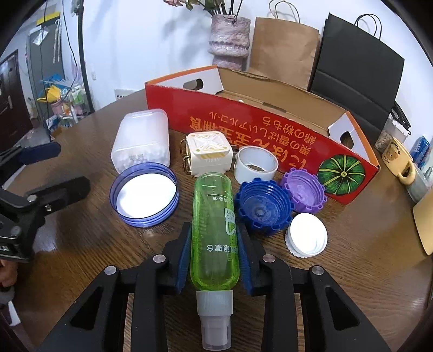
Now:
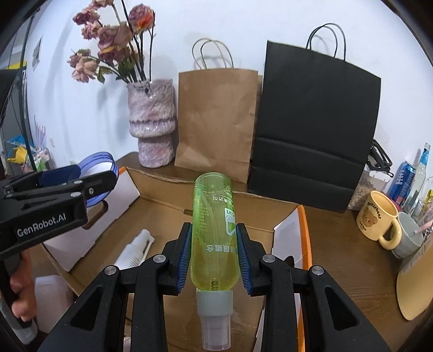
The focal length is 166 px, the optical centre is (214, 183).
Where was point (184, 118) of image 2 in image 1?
[257, 49]
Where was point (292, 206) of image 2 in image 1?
[342, 111]
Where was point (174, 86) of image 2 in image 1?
[250, 26]
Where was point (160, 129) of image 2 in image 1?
[239, 52]
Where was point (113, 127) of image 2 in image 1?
[179, 52]
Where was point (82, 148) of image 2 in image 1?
[135, 73]
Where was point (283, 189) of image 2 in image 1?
hidden
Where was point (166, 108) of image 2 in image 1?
[245, 38]
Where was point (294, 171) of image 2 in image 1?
[340, 101]
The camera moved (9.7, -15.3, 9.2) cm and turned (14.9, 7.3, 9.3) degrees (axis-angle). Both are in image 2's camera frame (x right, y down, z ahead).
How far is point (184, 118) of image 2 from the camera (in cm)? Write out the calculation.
Match in image 1: (257, 49)
Lens distortion: too large to triangulate
Estimated depth ≈ 40.1 cm
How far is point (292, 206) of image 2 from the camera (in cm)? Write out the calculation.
Match in image 1: (342, 111)
Lens distortion: too large to triangulate
Estimated depth ≈ 22.8 cm
